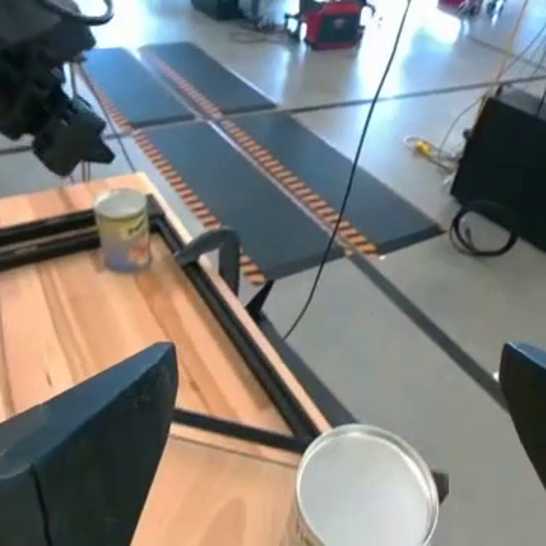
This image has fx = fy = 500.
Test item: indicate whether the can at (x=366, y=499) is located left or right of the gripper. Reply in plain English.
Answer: From the hand's current position, the can at (x=366, y=499) is to the right.
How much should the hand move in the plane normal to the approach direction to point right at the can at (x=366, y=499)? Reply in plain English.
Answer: In the gripper frame, pointing the fingers straight at the can at (x=366, y=499) calls for a shift of 0.020 m right and 0.123 m down.
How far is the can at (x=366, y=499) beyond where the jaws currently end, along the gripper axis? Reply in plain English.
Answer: Ignoring sideways offset, the can at (x=366, y=499) is ahead of the fingertips along the gripper's pointing direction by 0.083 m.
